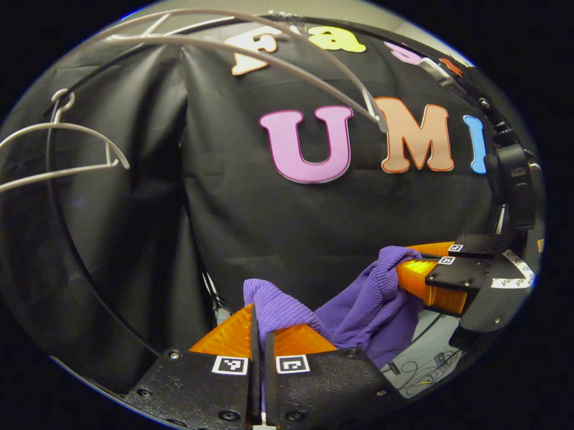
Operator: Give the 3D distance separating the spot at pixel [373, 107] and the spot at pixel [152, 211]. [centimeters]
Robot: Roughly 61.3 cm.
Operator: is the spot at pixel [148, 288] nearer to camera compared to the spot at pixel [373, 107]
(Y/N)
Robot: N.
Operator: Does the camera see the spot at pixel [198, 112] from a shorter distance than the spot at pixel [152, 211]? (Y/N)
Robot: N.
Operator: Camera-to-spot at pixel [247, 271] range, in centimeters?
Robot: Roughly 67.0 cm.
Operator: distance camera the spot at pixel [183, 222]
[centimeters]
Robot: Roughly 62.4 cm.
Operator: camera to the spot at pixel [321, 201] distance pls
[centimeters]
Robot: Roughly 58.8 cm.
